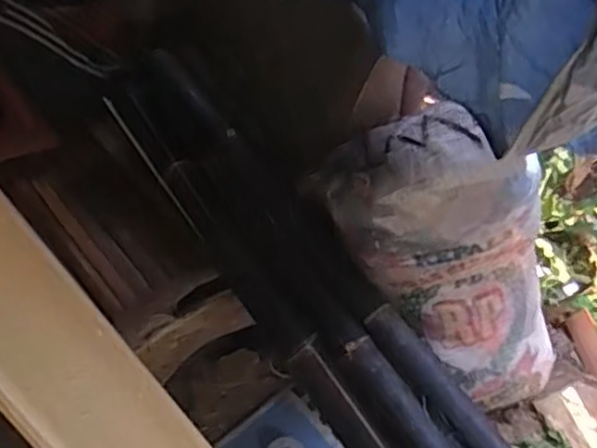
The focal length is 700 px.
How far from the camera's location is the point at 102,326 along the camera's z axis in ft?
1.26

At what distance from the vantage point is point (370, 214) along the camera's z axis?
3.864ft

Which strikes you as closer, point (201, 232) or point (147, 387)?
point (147, 387)

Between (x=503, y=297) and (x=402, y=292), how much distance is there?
0.684 feet

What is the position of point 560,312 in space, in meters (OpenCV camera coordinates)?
(0.668, 0.225, 1.791)

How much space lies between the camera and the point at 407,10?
1.11 meters

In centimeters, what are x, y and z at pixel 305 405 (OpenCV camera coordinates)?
(1.6, 40.4, 155.7)

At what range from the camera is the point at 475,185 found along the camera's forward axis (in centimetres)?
119.1

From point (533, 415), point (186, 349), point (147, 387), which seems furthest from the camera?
point (533, 415)

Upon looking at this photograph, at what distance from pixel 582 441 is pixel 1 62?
5.032ft

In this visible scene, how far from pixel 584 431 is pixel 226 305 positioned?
2.868 feet

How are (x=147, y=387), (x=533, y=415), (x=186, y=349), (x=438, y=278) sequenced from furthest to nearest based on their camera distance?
(x=533, y=415) → (x=186, y=349) → (x=438, y=278) → (x=147, y=387)

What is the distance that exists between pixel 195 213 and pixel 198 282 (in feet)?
0.54

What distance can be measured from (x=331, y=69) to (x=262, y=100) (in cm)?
19.2

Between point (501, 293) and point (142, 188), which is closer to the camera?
point (501, 293)

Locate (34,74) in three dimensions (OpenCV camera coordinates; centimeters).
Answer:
(-57.7, -32.7, 153.2)

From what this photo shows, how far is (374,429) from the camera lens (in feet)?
4.21

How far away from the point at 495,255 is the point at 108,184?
0.82 meters

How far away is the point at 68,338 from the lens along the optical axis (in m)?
0.39

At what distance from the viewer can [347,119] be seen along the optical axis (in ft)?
4.29

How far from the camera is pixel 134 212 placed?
5.026ft

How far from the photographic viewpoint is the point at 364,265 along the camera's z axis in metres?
1.29

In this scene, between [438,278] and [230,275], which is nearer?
[438,278]
